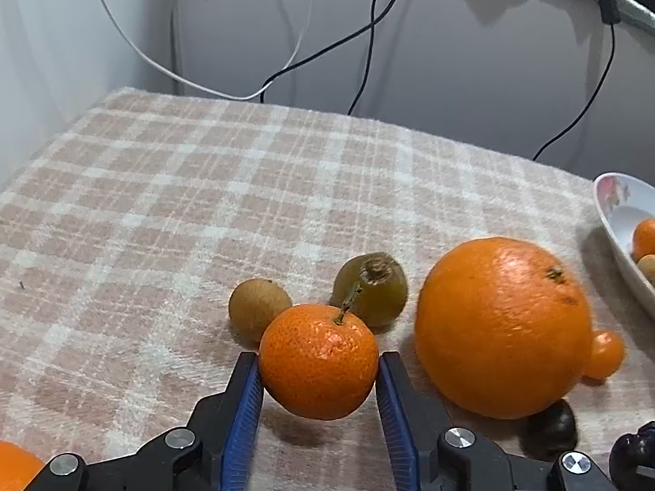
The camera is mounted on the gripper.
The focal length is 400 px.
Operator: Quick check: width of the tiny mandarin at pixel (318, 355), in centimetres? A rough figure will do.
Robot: 4 cm
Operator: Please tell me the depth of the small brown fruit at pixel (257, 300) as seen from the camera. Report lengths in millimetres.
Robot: 146 mm
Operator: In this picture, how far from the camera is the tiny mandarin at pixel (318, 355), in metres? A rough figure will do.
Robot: 0.11 m
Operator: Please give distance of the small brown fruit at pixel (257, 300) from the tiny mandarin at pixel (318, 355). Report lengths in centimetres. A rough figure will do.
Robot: 5 cm
